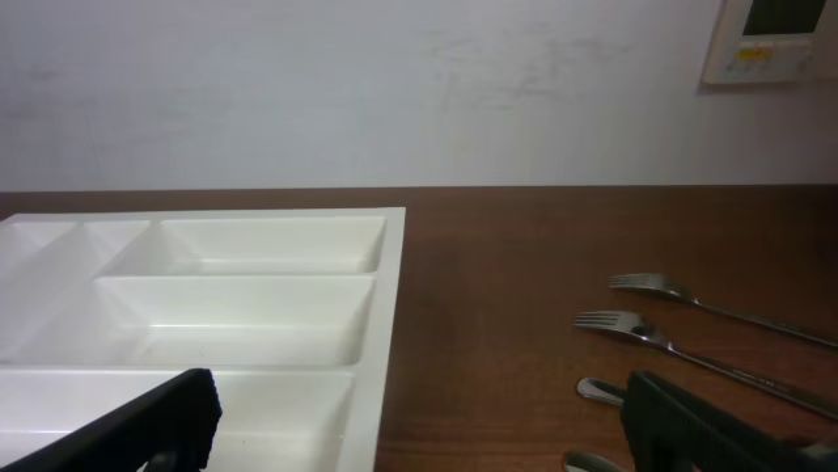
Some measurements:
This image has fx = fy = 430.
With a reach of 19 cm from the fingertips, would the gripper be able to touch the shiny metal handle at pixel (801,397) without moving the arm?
Nope
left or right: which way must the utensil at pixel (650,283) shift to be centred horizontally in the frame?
left
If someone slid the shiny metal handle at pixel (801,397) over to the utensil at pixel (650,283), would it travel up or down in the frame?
up
